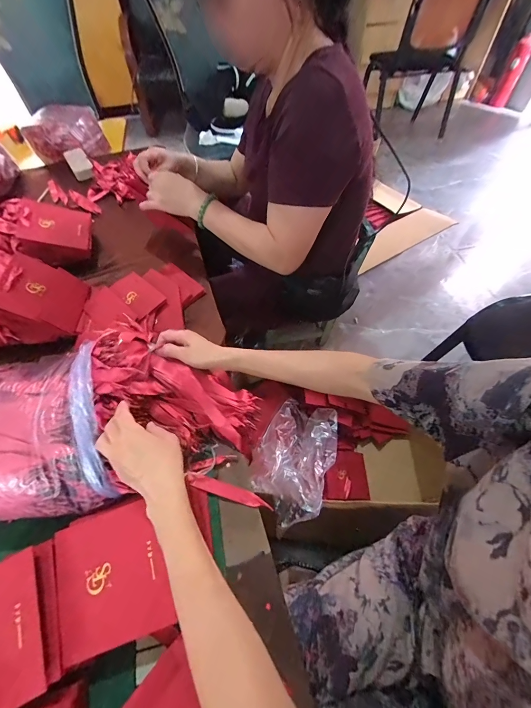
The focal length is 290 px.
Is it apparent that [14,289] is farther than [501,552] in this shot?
Yes

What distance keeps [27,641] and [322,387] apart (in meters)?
0.462

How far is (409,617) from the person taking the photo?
43.1 cm

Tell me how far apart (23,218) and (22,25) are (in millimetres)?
1152

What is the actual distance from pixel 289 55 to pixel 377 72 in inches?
72.20

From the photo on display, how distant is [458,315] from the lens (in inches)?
47.72

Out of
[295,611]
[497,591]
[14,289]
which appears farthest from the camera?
[14,289]

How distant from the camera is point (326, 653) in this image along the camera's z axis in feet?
1.262

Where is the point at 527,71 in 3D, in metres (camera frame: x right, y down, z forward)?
(1.536, -1.653, 1.707)

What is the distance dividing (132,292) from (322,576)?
25.85 inches

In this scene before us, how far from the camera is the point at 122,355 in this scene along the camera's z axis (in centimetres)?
44.9

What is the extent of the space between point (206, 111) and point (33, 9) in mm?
697

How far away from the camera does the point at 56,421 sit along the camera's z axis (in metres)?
0.392

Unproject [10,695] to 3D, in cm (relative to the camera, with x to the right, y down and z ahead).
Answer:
(-26.1, 35.1, 29.9)

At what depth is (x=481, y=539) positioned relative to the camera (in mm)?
260

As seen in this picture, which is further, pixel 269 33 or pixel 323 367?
pixel 269 33

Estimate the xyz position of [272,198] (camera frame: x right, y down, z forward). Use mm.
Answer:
(19, -396, 745)

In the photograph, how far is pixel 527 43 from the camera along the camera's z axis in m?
1.552

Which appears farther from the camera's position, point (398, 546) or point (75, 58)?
point (75, 58)

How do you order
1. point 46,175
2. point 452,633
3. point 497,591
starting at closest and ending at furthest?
point 497,591 < point 452,633 < point 46,175

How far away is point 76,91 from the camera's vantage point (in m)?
1.318

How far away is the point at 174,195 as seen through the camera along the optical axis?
598 mm

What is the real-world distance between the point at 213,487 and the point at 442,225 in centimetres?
123.3
